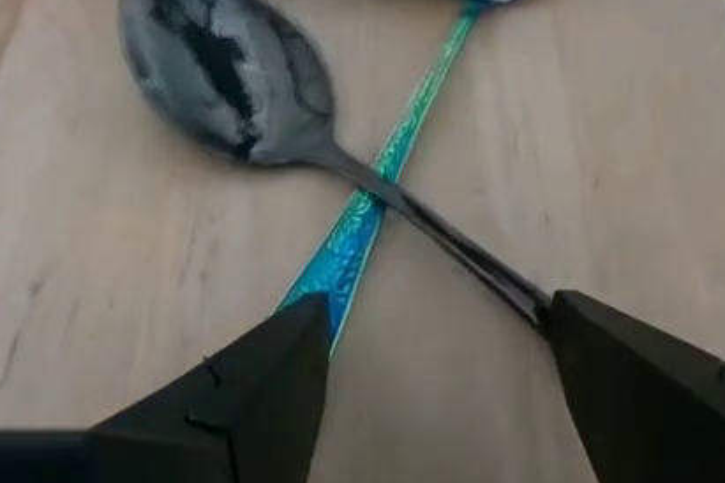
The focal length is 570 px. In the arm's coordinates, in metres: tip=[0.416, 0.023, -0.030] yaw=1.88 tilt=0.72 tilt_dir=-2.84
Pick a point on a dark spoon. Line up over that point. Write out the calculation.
Dark spoon: at (226, 67)
Spot straight below the gripper: (436, 325)
Error right in the image ≈ -0.047 m
Error up in the image ≈ 0.055 m
Image right, in the arm's axes = (cos(yaw), sin(yaw)) = (cos(1.88), sin(1.88)) = (-0.304, 0.953)
Image up, in the arm's axes = (-sin(yaw), cos(yaw)) = (-0.953, -0.304)
Move = error right × image right + error up × image up = -0.047 × (-0.304, 0.953) + 0.055 × (-0.953, -0.304) = (-0.038, -0.062) m
New position = tip + move = (0.416, 0.023) + (-0.038, -0.062) = (0.378, -0.039) m
Length of the move = √((-0.038)² + (-0.062)²) = 0.073 m
Lined up to begin with (within 0.02 m)? 0.073 ≥ 0.02, so no
